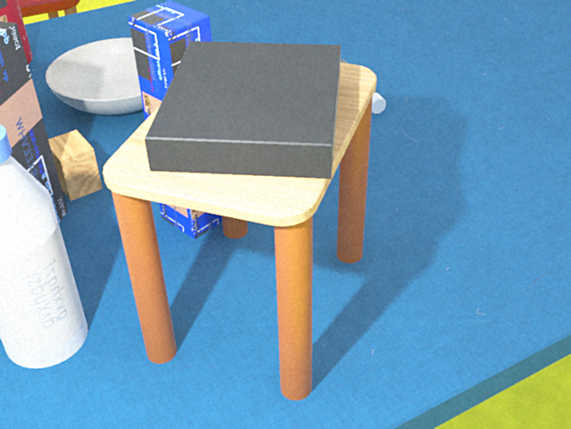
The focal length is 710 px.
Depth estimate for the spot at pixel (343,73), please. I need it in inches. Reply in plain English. The spot at pixel (343,73) is at a depth of 18.7 in.
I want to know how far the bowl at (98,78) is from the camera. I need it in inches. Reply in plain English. The distance from the camera to the bowl at (98,78) is 31.5 in.
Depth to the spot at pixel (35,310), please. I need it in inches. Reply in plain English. Seen from the camera, the spot at pixel (35,310) lies at a depth of 17.9 in.
